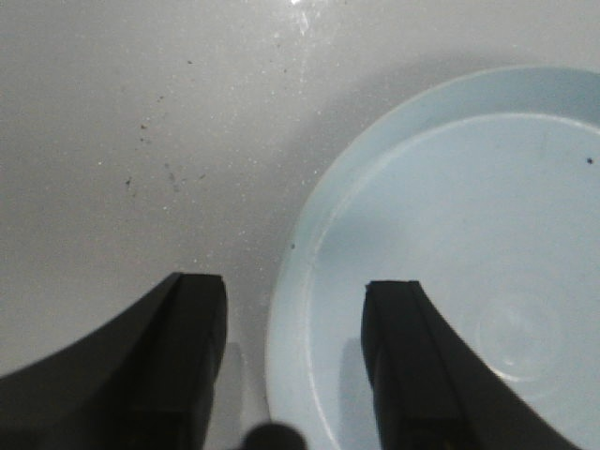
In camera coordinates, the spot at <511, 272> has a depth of 168 mm.
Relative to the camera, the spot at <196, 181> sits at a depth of 170 mm.
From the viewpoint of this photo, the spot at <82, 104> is 170 mm away.
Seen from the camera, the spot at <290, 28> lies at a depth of 174 mm.
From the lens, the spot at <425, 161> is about 168 mm away.
